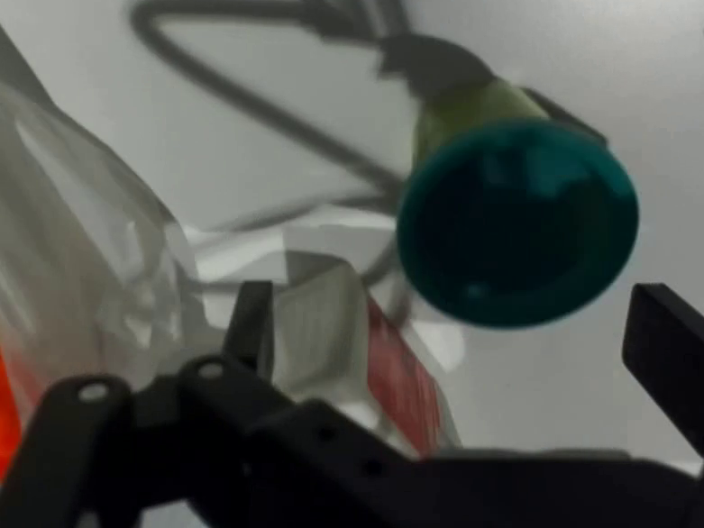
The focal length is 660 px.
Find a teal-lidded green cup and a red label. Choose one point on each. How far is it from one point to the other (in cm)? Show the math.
Teal-lidded green cup: pixel (518, 216), depth ≈ 14.1 cm
Red label: pixel (402, 385), depth ≈ 19.8 cm
Offset across the image ≈ 5.4 cm
Depth offset = 19.8 - 14.1 = 5.7 cm
Distance = √(offset across the image² + depth offset²) = √(5.4² + 5.7²) = 7.9 cm
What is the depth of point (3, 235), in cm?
16.7
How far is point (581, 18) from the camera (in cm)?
17.1
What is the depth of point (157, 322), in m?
0.209
